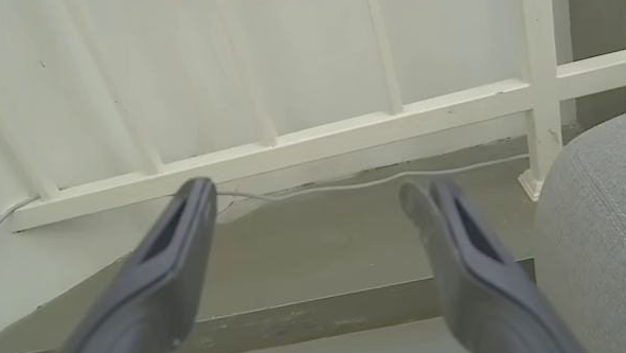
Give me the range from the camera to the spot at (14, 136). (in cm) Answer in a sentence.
Along the camera's viewing axis, the spot at (14, 136) is 77.7 cm out.

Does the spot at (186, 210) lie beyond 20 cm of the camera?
No

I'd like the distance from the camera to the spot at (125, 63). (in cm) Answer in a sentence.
The distance from the camera to the spot at (125, 63) is 93.4 cm.

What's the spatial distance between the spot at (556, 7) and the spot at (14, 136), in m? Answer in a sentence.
The distance of the spot at (556, 7) from the spot at (14, 136) is about 0.932 m.

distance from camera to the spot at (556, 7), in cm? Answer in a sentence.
The distance between the lens and the spot at (556, 7) is 90.1 cm.

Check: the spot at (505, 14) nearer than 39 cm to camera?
No

